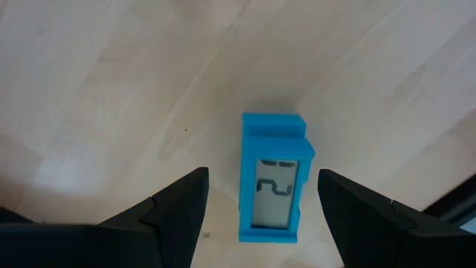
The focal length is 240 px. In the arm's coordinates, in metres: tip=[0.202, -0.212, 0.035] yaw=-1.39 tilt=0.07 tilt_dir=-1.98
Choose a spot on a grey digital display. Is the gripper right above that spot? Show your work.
Grey digital display: at (273, 179)
Spot straight below the gripper: (258, 163)
Error right in the picture ≈ 0.008 m
Error up in the picture ≈ -0.010 m
Picture right, in the arm's axes = (cos(yaw), sin(yaw)) = (cos(-1.39), sin(-1.39)) = (0.180, -0.984)
Picture up, in the arm's axes = (-sin(yaw), cos(yaw)) = (0.984, 0.180)
Move = error right × picture right + error up × picture up = 0.008 × (0.180, -0.984) + (-0.010) × (0.984, 0.180) = (-0.008, -0.010) m
Target = tip + move = (0.202, -0.212) + (-0.008, -0.010) = (0.194, -0.222) m
Distance to move = √((-0.008)² + (-0.010)²) = 0.013 m
Lined up (within 0.02 m)? 0.013 < 0.02, so yes
